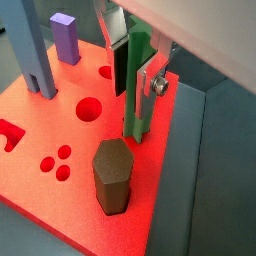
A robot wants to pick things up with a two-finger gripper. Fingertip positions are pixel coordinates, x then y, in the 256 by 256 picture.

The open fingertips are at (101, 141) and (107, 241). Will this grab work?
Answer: Yes

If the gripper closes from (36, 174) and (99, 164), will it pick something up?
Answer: No

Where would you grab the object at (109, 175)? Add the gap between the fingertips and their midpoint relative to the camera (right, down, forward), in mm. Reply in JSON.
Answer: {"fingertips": [[83, 182], [142, 183]], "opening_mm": 54, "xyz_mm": [-11, 38, 142]}

